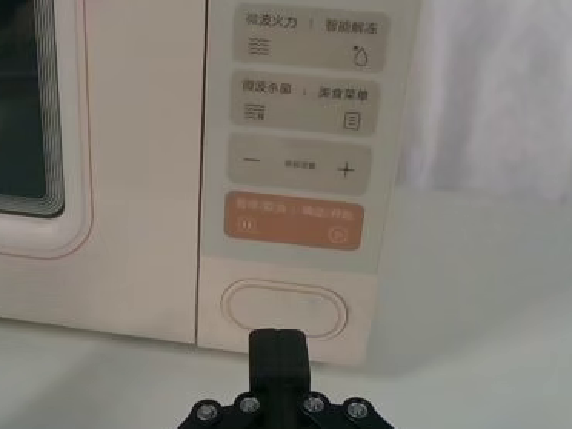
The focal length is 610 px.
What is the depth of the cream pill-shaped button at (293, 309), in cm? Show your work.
Physical size ≈ 5.7 cm
Edges: (221, 300), (346, 317)
Size in the image = sqrt((346 - 221)^2 + (317 - 300)^2) = 126 px
Depth = focal length * physical size / size in the image = 610 * 5.7 / 126 = 27.6 cm
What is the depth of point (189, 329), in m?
0.287
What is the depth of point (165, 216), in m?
0.266
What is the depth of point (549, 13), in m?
0.497
